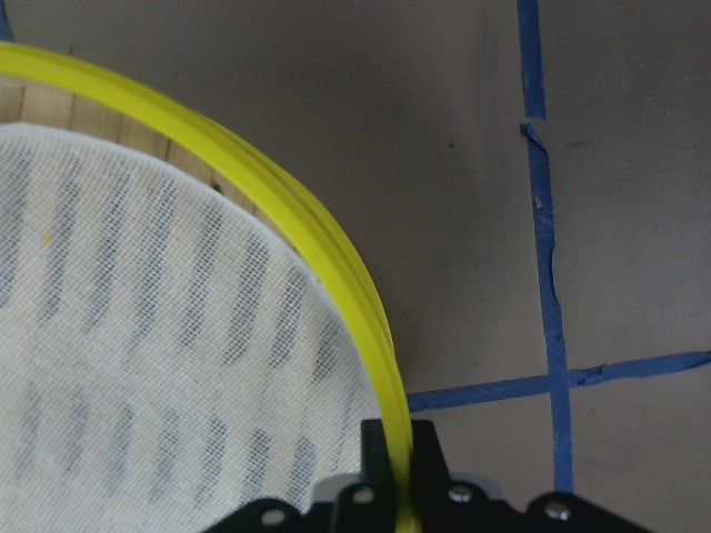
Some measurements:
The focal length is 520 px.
Measured in 3D, the distance from point (x=322, y=488) to point (x=279, y=128) is 17.1 centimeters.
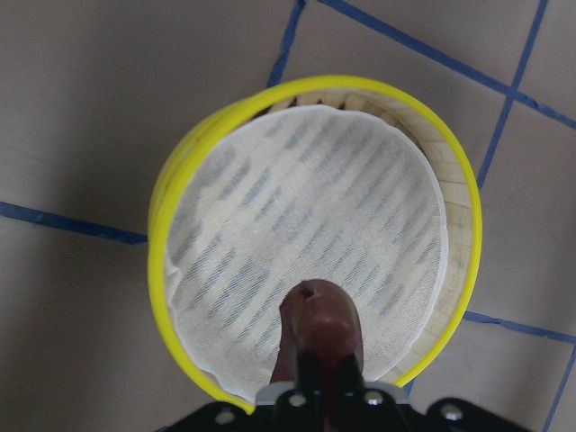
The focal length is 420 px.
Measured in 3D, the distance from point (x=517, y=138) to point (x=240, y=61) is 30.1 centimeters.
